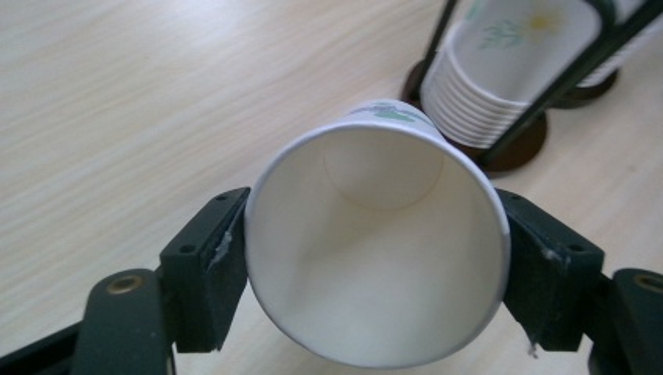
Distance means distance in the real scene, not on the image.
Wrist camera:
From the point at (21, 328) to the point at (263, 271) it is 6.5 in.
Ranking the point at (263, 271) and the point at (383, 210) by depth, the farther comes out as the point at (383, 210).
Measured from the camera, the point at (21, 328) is 6.6 in away.
